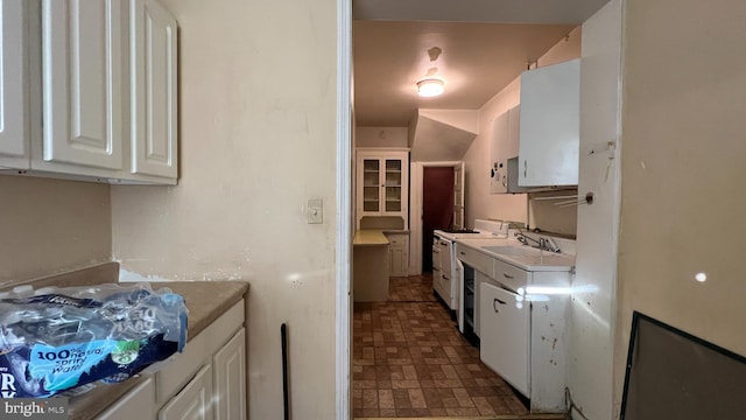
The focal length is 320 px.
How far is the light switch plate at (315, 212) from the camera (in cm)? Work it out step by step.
Opposite edges: (314, 198), (314, 224)
Physical size ≈ 11.8 cm
Size in pixels = 224 - 198 = 26 px
Distance = focal length × physical size / size in pixels = 320 × 11.8 / 26 = 145.2 cm
